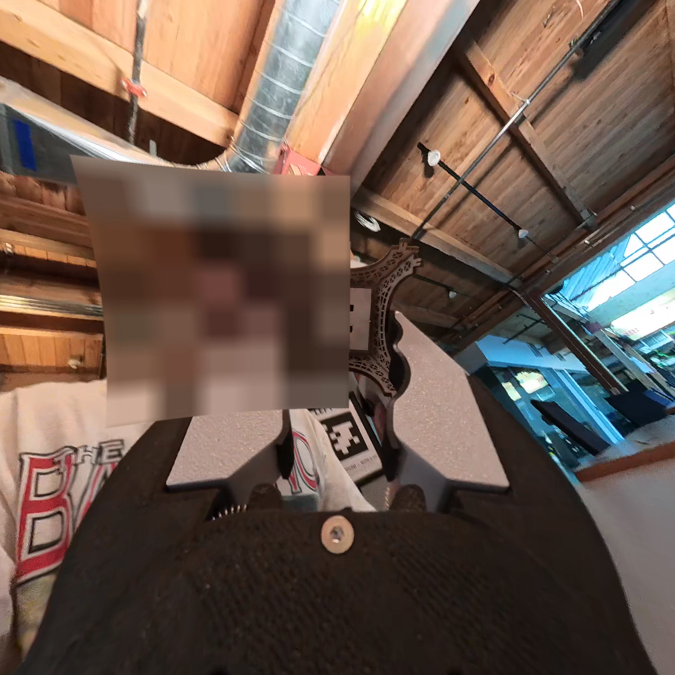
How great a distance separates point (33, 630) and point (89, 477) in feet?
0.321

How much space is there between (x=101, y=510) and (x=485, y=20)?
132.07 inches

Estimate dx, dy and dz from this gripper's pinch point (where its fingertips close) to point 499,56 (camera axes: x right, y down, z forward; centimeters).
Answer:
(132.9, -228.8, 216.7)

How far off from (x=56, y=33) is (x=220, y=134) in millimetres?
775

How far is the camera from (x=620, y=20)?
2379 mm

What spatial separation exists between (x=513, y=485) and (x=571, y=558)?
14 mm

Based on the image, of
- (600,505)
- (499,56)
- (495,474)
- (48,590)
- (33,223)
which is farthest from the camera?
(499,56)

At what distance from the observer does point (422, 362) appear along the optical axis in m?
0.097

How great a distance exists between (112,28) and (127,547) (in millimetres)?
2693

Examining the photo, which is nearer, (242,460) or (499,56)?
(242,460)

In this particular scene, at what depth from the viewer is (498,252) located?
14.587 feet

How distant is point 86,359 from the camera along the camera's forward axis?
3.501 metres

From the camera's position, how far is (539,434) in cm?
489.6

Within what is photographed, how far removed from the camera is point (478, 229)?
3.895 m

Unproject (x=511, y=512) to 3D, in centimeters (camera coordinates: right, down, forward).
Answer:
(3.5, 3.5, 5.6)

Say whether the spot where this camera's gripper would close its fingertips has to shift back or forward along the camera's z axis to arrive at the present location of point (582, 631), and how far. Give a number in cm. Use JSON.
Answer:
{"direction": "back", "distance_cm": 11.3}

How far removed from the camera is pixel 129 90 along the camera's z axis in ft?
4.701

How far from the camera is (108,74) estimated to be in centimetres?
149.2

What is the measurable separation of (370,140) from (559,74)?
240.5 centimetres

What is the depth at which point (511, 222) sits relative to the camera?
3912 mm

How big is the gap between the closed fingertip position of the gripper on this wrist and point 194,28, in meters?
2.575

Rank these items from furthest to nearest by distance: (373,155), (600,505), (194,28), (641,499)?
1. (194,28)
2. (373,155)
3. (600,505)
4. (641,499)

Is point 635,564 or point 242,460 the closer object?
point 242,460

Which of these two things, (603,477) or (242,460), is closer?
(242,460)

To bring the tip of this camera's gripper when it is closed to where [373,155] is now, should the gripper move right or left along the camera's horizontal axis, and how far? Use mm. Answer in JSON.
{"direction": "right", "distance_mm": 204}

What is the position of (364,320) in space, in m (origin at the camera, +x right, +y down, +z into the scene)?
(0.014, -0.009, 0.146)

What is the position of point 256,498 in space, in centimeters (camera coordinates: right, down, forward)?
(-1.7, 3.3, 5.8)
